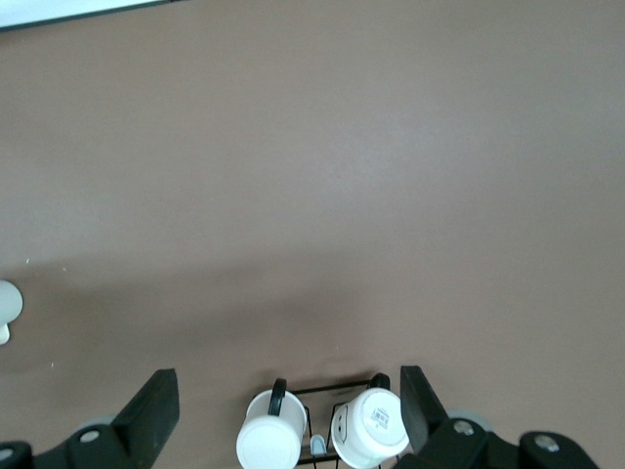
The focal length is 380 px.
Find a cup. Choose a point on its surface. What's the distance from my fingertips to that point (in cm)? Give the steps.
Where the fingertips would meet: at (290, 373), depth ≈ 16.4 cm
Cup: at (274, 425), depth ≈ 49.7 cm
Ahead = object depth - fingertip depth = 49.7 - 16.4 = 33.3 cm
Right of the fingertips ≈ -4.2 cm
Down from the fingertips ≈ 19.1 cm
Straight-line distance = √(ahead² + right² + down²) = √(33.3² + (-4.2)² + 19.1²) = 38.6 cm
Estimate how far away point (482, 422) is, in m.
0.638
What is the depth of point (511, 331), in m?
0.623
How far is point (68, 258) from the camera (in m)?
0.625
